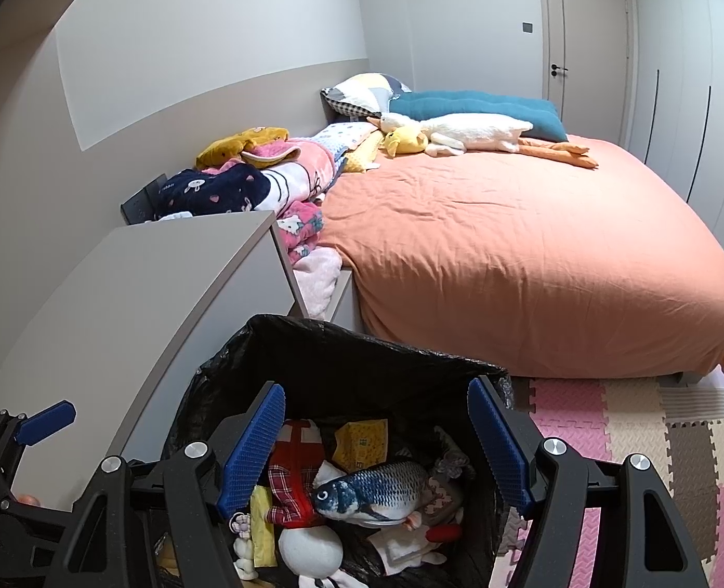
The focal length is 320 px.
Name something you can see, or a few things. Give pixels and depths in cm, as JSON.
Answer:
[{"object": "bed", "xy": [532, 245], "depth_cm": 77.7}, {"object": "plush goose", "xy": [470, 133], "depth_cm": 129.3}]

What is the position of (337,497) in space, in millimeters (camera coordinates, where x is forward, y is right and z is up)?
(310, -31, -233)

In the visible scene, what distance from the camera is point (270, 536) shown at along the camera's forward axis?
34.2cm

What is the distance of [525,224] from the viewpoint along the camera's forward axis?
0.85 metres

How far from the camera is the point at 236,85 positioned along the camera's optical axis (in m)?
0.92

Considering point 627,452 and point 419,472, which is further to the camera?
point 627,452

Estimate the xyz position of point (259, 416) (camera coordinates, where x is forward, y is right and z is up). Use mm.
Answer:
(93, -33, -39)

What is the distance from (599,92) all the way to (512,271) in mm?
2677

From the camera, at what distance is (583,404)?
817 millimetres

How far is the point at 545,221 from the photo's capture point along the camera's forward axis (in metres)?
0.85

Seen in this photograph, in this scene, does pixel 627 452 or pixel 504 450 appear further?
pixel 627 452

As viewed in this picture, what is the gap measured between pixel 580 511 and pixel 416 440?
1.338 ft

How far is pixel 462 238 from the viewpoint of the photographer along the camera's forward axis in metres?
0.84

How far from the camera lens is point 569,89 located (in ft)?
6.28

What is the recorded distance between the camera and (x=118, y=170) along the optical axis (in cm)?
56.9

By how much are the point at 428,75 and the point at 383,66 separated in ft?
1.29

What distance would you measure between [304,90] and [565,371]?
1689 mm

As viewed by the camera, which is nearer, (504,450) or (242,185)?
(504,450)
